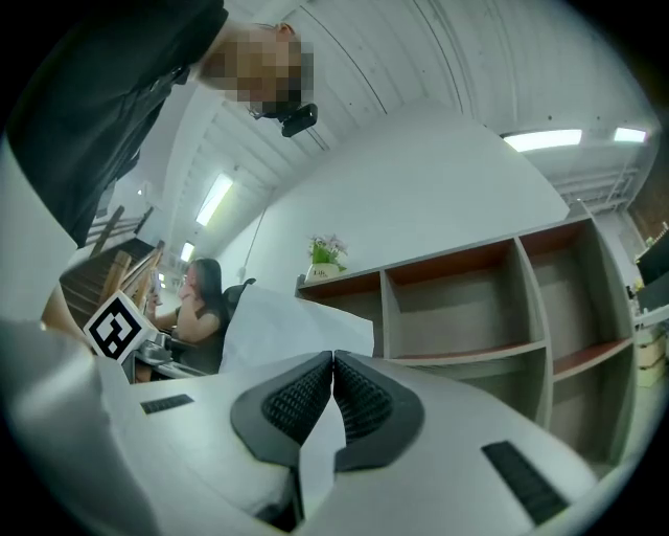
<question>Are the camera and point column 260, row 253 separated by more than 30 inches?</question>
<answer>Yes.</answer>
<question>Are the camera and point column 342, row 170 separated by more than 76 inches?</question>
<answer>No.</answer>
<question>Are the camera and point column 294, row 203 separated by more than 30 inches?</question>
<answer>Yes.</answer>
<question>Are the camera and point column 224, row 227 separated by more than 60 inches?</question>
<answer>Yes.</answer>
